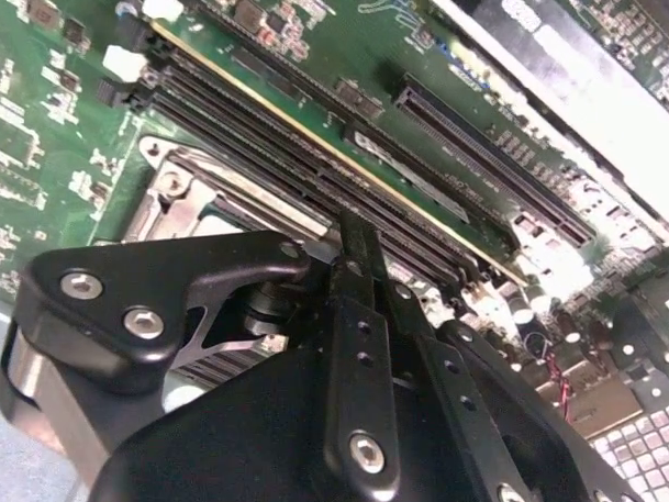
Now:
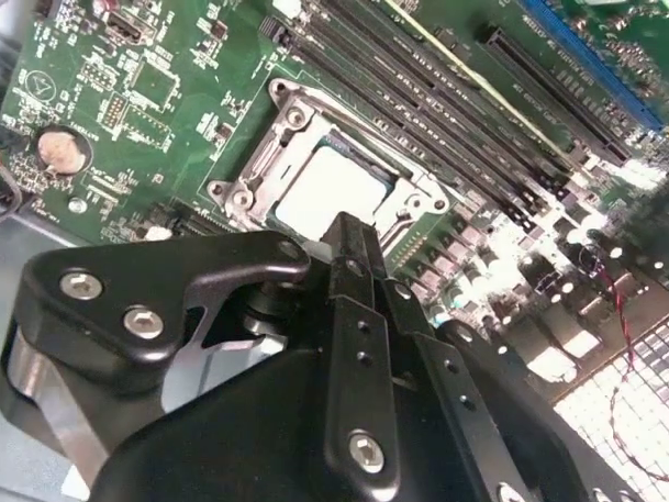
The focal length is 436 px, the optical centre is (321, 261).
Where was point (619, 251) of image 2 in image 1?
[575, 336]
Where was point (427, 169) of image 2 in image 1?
hidden
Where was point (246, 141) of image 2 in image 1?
[127, 202]
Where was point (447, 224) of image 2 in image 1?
hidden
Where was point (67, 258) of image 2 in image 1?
on the gripper
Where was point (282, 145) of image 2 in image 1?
[163, 211]
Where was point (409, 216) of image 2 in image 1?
hidden
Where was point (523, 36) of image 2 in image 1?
[451, 90]
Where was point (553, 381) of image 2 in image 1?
hidden
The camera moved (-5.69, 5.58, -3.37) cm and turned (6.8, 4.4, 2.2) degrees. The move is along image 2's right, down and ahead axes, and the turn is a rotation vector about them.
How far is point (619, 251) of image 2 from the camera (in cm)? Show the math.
In image 1: (575, 336)
Lens distortion: small
Without the rotation = (575, 336) rotated by (-6.8, -4.4, -2.2) degrees = (541, 377)
Parallax in y = 377 - 251 = 126 px
Pixels from centre = 377 - 261 = 116 px
Depth = (focal length * move down - pixels from centre * move ahead) / parallax = (436 * 5.58 - 116 * (-3.37)) / 126 = (2432.88 - (-390.92)) / 126 = 2823.8 / 126 = 22.4 cm
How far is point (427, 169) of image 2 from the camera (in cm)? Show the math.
In image 1: hidden, so can't triangulate
Depth ~ 21.1 cm
